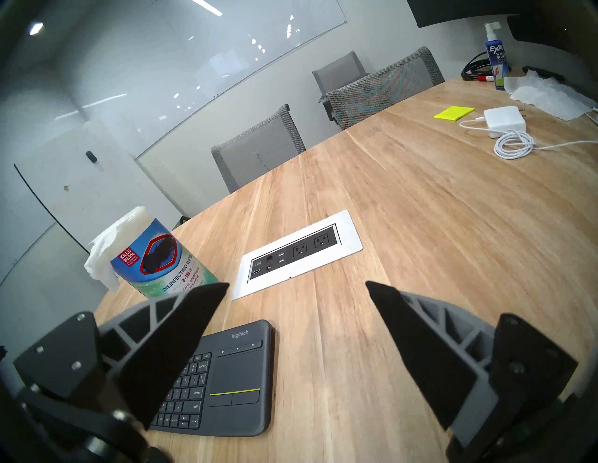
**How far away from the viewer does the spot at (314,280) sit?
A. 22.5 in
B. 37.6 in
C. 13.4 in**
C

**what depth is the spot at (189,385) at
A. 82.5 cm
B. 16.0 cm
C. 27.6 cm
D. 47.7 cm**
C

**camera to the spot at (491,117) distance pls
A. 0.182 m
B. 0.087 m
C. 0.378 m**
C

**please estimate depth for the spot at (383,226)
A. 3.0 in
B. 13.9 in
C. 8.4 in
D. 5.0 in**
B

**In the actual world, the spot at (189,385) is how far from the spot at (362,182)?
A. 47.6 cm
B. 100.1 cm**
A

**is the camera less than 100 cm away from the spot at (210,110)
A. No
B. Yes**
A

